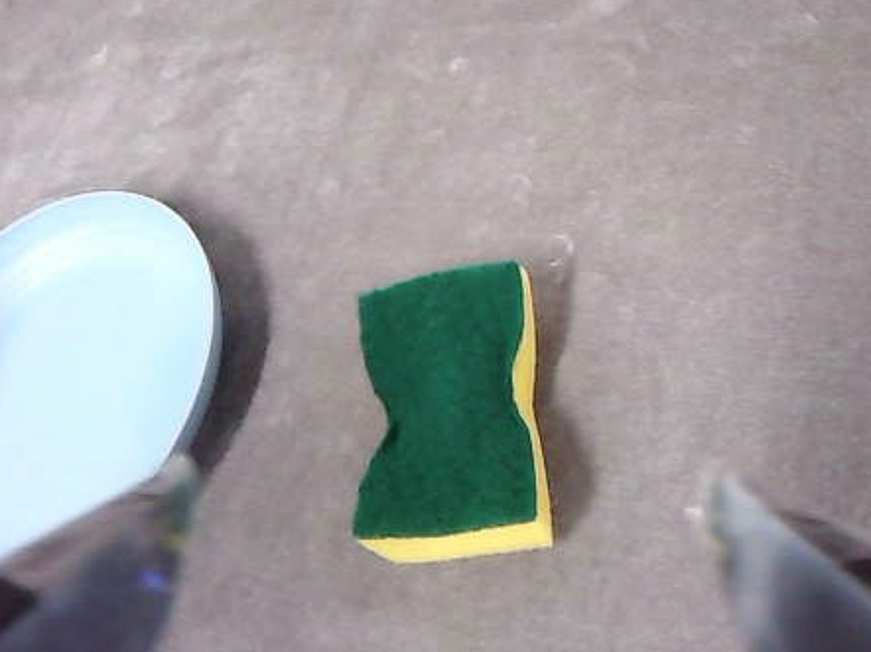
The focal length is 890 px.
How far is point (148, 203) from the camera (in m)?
0.432
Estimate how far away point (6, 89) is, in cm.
58.1
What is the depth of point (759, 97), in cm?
35.7
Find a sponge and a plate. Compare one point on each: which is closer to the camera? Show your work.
Sponge: at (452, 487), depth ≈ 29.8 cm
Plate: at (54, 369), depth ≈ 43.7 cm
Compare the depths: 29.8 < 43.7
Closer to the camera: sponge
